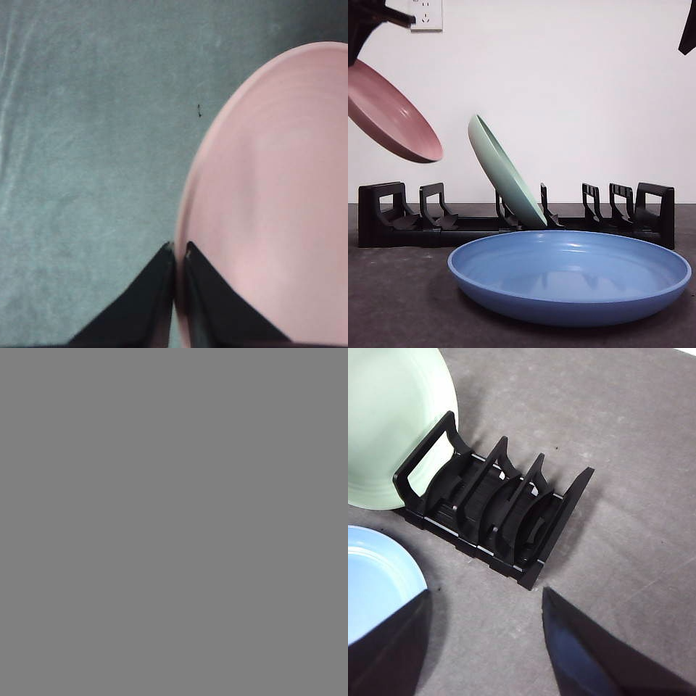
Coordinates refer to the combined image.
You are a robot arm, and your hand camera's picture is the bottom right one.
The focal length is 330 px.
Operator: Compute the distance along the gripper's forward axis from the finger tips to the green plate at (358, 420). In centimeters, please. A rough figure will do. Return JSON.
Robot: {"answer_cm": 24}
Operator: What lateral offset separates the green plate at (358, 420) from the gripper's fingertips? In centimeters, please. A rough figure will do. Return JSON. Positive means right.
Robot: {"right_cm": -13}
